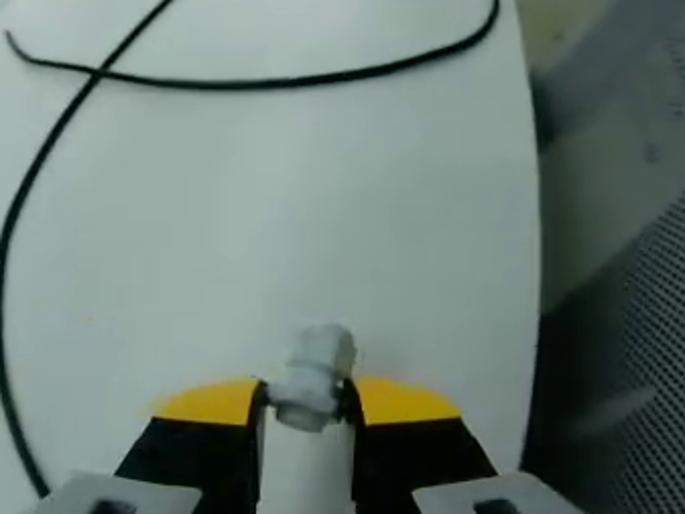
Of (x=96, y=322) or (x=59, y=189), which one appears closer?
(x=96, y=322)

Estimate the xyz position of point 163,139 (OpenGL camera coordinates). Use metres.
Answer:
(-0.106, 0.068, -0.232)

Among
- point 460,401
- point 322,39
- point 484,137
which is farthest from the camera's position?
point 322,39

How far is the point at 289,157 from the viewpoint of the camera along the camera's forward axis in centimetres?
22.7

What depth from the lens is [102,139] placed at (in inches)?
9.12

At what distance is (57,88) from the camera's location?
253mm

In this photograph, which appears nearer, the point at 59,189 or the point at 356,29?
the point at 59,189

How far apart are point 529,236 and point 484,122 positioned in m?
0.077

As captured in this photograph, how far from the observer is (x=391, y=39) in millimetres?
270

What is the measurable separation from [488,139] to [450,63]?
0.219 ft

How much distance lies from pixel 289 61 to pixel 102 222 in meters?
0.156

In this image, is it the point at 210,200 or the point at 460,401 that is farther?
the point at 210,200

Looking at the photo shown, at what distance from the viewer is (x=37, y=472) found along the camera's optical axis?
0.491ft

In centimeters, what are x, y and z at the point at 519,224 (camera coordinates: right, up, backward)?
(9.2, 1.4, -21.1)

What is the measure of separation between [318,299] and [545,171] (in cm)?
16.5

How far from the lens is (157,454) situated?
70 millimetres

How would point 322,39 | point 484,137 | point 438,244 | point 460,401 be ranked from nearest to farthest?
point 460,401, point 438,244, point 484,137, point 322,39

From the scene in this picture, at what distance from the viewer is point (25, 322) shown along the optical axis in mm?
181

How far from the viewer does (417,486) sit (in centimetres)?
6.7

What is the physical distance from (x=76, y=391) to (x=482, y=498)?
185 millimetres

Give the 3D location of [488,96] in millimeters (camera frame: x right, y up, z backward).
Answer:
(95, 98, -248)

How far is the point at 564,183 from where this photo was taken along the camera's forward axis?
0.236m

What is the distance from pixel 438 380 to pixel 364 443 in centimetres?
10.4
